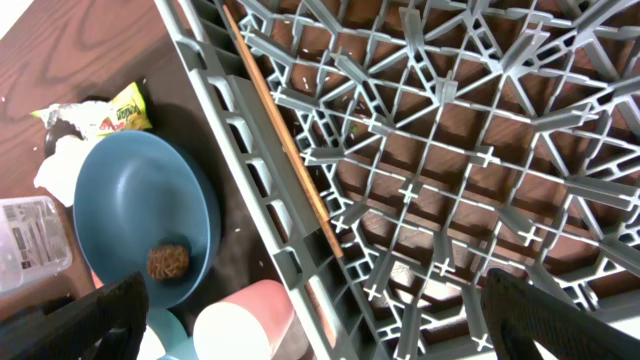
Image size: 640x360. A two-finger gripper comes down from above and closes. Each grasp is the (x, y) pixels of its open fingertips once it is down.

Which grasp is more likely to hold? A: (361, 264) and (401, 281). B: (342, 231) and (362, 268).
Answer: A

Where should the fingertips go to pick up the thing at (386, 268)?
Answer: [[364, 258], [403, 281]]

